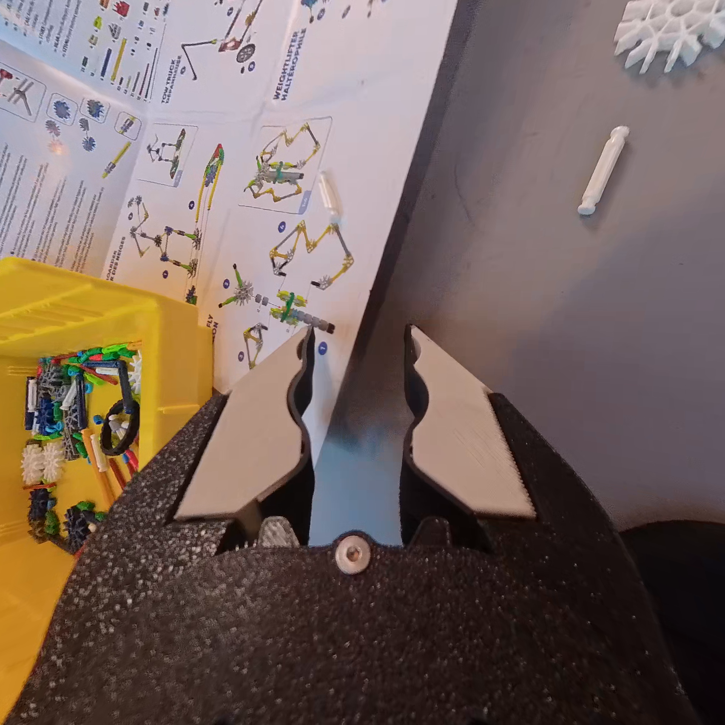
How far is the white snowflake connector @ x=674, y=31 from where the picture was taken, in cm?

11.8 cm

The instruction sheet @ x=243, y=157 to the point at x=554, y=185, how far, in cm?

20.1 cm

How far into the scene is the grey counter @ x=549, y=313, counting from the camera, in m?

0.132 m

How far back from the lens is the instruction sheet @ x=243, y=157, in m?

0.218 m

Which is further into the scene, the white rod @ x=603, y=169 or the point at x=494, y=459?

the white rod @ x=603, y=169

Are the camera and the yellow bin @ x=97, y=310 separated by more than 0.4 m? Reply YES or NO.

NO

